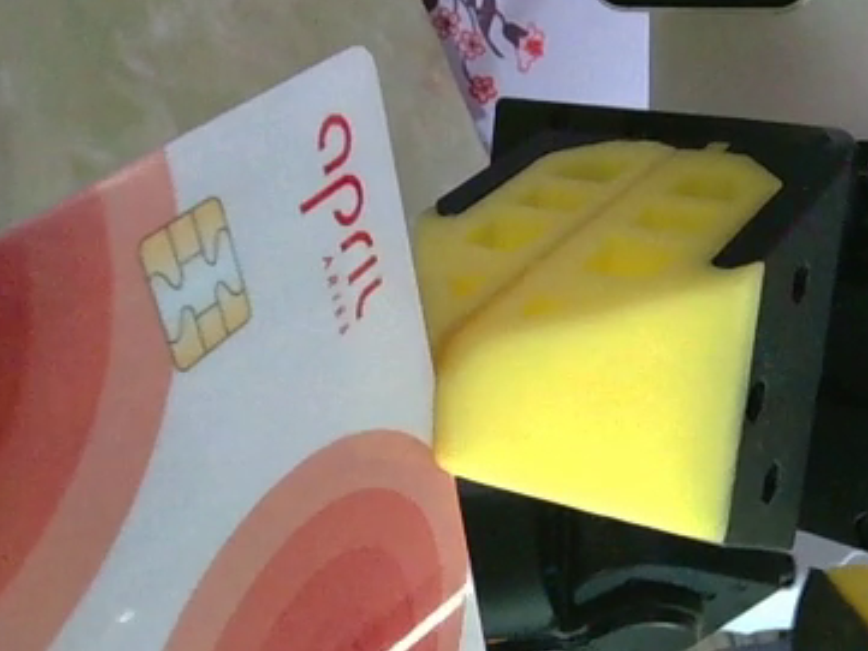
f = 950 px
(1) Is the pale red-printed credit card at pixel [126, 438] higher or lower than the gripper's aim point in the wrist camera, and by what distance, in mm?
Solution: Up: 31 millimeters.
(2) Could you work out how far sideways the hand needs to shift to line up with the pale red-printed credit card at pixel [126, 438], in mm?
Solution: Left: 25 millimeters.
